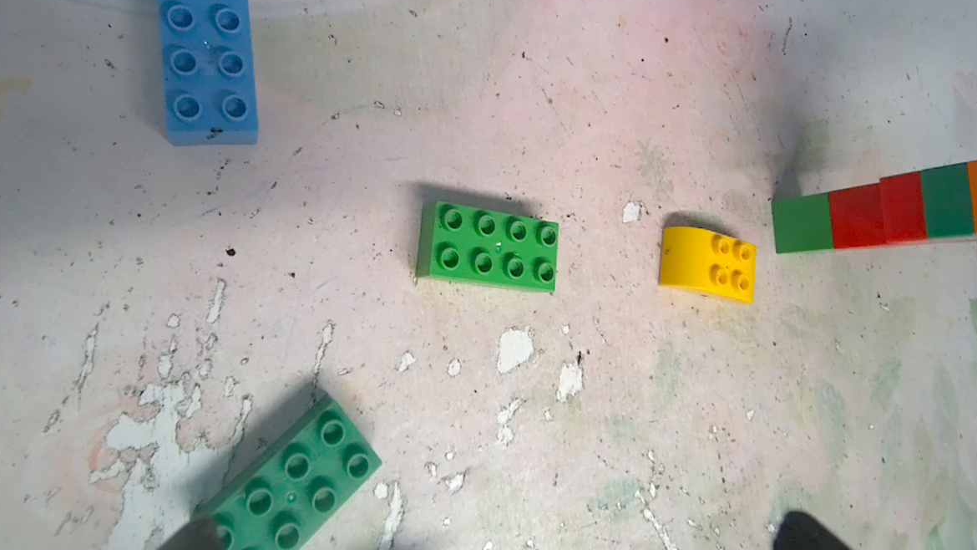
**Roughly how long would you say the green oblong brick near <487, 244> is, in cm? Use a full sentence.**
The maximum extent of the green oblong brick near <487, 244> is roughly 6.5 centimetres.

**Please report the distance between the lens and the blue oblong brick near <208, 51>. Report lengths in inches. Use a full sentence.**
Relative to the camera, the blue oblong brick near <208, 51> sits at a depth of 8.5 inches.

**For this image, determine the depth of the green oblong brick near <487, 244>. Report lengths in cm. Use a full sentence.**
From where the picture was taken, the green oblong brick near <487, 244> is about 25.4 centimetres away.

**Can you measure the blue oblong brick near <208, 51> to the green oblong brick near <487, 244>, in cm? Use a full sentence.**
Between the blue oblong brick near <208, 51> and the green oblong brick near <487, 244>, the distance is 13.4 centimetres.

